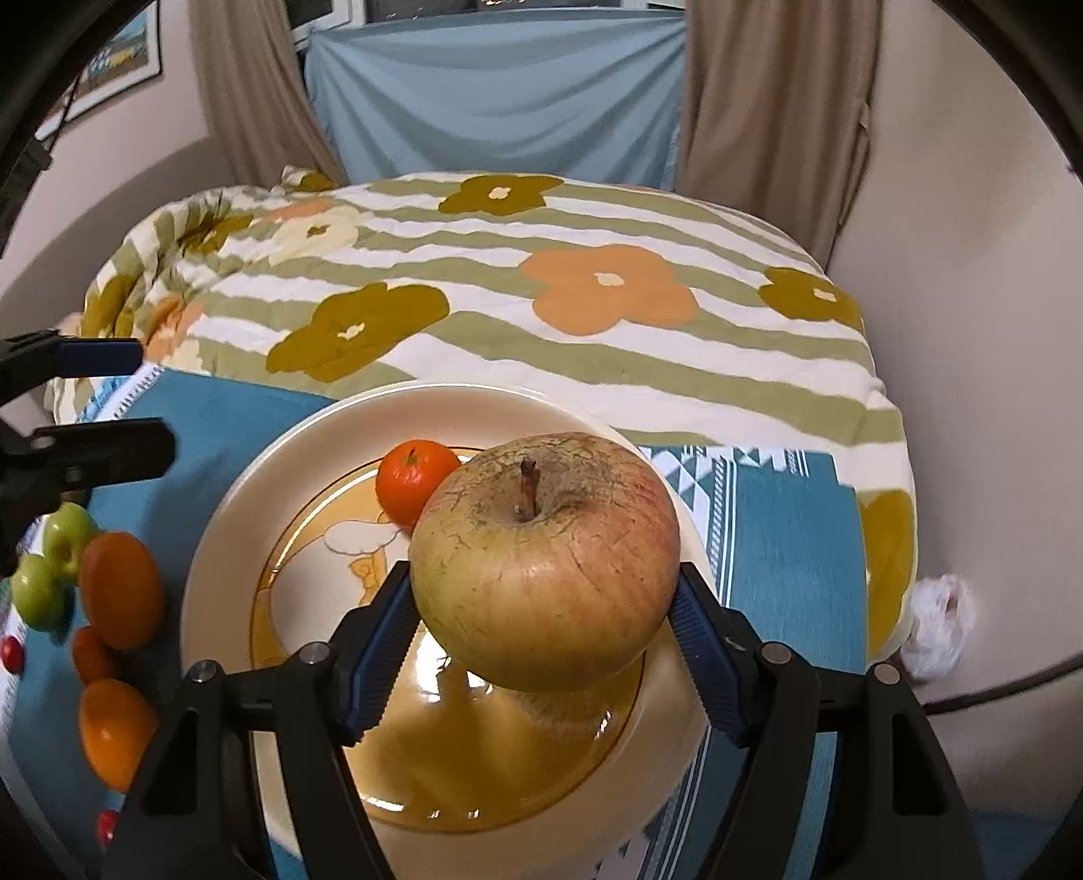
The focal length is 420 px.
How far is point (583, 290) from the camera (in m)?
0.599
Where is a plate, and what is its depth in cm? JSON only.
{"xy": [224, 542], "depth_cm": 13.5}
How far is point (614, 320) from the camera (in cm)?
56.4
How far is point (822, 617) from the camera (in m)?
0.139
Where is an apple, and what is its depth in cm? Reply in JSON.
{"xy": [545, 559], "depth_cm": 8.0}
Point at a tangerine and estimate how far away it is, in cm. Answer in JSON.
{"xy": [415, 480], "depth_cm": 15.0}
